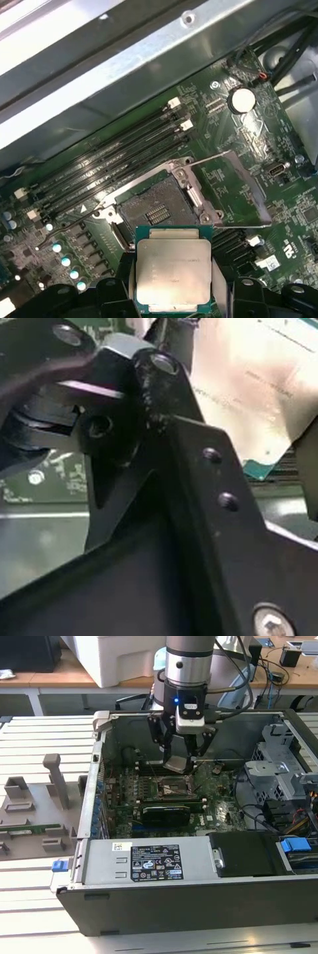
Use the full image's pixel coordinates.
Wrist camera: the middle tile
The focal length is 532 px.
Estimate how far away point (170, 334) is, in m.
0.14
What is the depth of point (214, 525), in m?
0.07
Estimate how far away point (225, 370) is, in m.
0.15
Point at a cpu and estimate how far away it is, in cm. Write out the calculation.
Location: (270, 384)
Edges: (193, 343), (314, 417)
Span in pixels = √((314 - 193)² + (417 - 343)²) = 142 px
Physical span ≈ 4.0 cm
Depth = focal length × physical span / span in pixels = 532 × 4.0 / 142 = 15.0 cm
